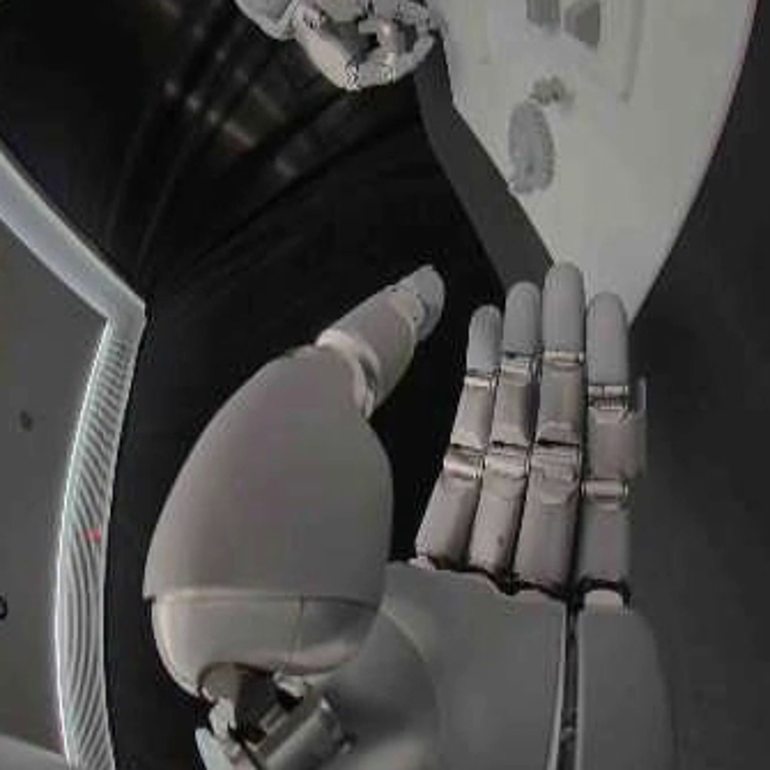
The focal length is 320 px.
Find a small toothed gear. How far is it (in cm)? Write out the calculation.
Location: (532, 145)
Opposite edges: (528, 99), (534, 189)
Apparent size = √((534 - 528)² + (189 - 99)²) = 90 px
Physical size ≈ 4.9 cm
Depth = focal length × physical size / apparent size = 320 × 4.9 / 90 = 17.4 cm
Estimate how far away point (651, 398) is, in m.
0.15
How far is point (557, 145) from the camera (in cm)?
16.0
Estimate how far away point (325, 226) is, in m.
1.44
